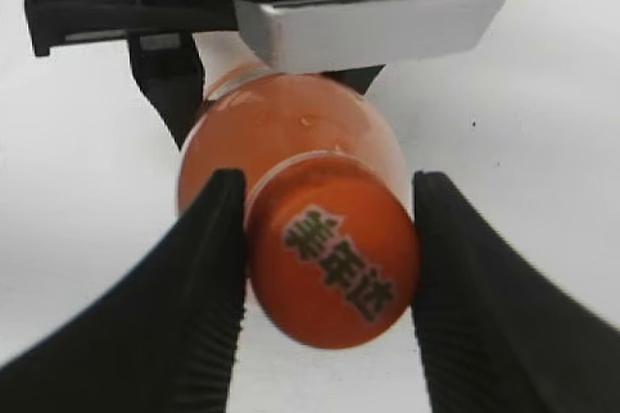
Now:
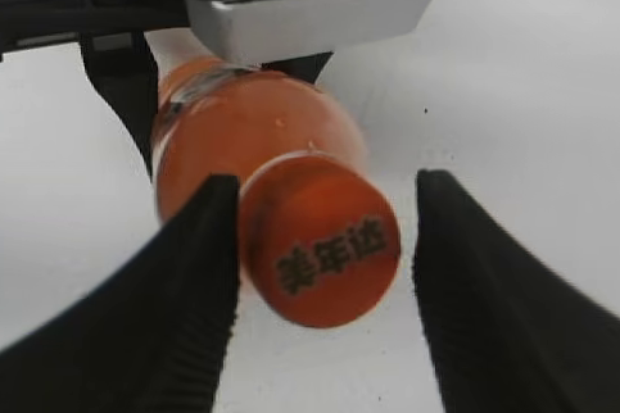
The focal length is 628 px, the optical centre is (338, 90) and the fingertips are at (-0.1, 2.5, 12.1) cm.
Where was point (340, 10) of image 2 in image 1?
[397, 20]
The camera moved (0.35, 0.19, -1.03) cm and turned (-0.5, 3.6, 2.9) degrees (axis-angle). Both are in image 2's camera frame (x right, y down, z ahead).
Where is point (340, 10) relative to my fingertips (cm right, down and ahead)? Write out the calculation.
Match in image 1: (397, 20)
Lens distortion: small
With the camera's turn undone = (397, 20) rotated by (0.5, -3.6, -2.9) degrees = (354, 13)
Parallax in x = 354 - 340 = 14 px
Pixels from centre = 354 - 338 = 16 px
Depth = (focal length * move right - pixels from centre * move ahead) / parallax = (628 * 0.35 - 16 * (-1.03)) / 14 = (219.8 - (-16.48)) / 14 = 236.28 / 14 = 16.9 cm
Right of the camera = (x - centre x) * depth / focal length = (340 - 338) * 16.9 / 628 = 0.1 cm
Down from the camera = (y - centre y) * depth / focal length = (10 - 90) * 16.9 / 628 = -2.2 cm
Offset = (right, down, depth) - fingertips = (0.1, -2.2, 16.9) - (-0.1, 2.5, 12.1) = (0.2, -4.7, 4.8) cm
Is that point where the fingertips would close? no
